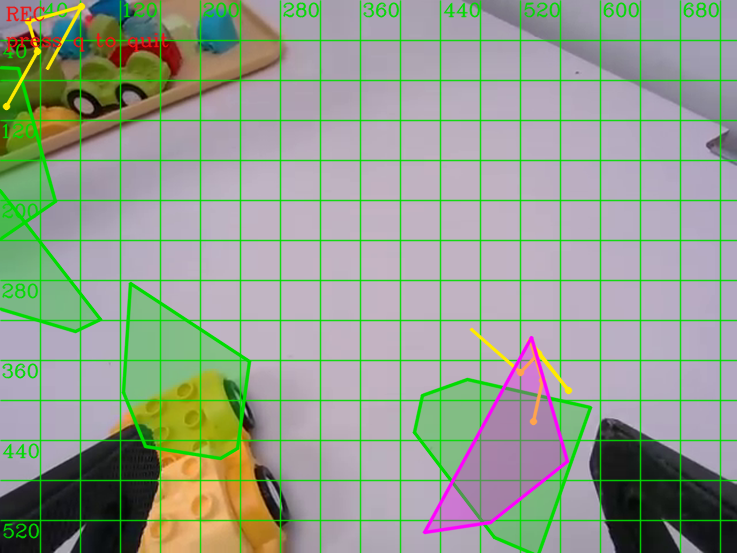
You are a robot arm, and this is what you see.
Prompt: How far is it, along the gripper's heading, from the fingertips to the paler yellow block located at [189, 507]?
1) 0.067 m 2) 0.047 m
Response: 2

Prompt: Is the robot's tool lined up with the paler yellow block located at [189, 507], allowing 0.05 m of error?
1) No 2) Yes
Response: 1

